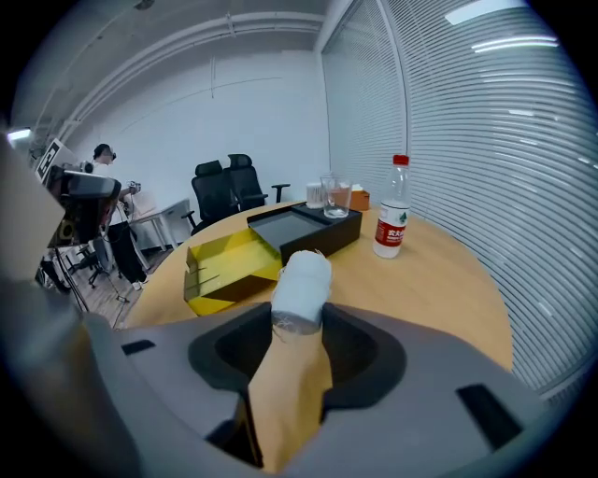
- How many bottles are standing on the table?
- There is one bottle on the table.
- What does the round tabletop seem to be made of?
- Light wood or a wood-look laminate.
- Work out how far the small white roll at <304, 277> is from the camera's viewpoint. Reply in plain English.
- I'd estimate 10.4 cm.
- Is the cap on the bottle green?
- No, the bottle's cap is red.
